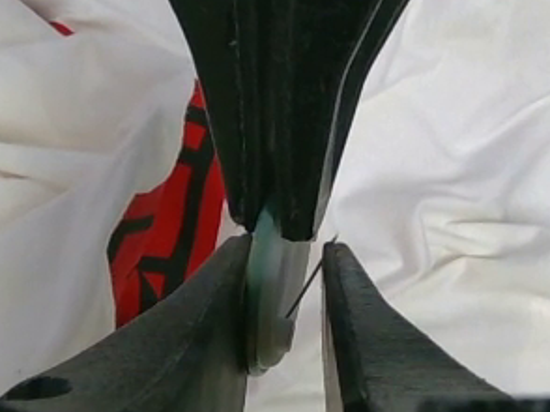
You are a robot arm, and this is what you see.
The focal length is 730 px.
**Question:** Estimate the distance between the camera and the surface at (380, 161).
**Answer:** Around 34.3 centimetres

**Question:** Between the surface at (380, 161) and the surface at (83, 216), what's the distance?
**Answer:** Around 17.3 centimetres

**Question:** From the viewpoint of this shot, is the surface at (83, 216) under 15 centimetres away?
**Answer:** No

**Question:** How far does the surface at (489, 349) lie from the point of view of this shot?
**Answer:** Around 34.1 centimetres

